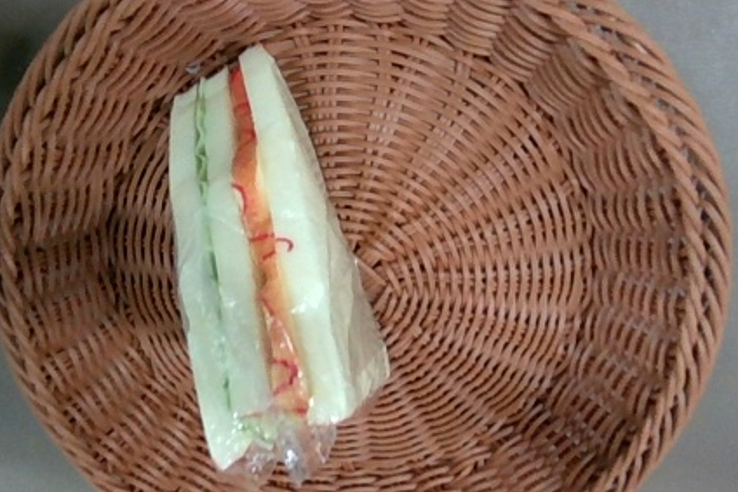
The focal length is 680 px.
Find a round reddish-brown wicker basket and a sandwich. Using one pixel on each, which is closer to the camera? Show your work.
Round reddish-brown wicker basket: at (531, 212), depth: about 27.9 cm
Sandwich: at (261, 272), depth: about 21.7 cm
Compare the depths: 21.7 < 27.9
Closer to the camera: sandwich
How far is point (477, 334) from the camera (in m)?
0.30
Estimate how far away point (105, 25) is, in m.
0.23
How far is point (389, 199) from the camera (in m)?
0.28
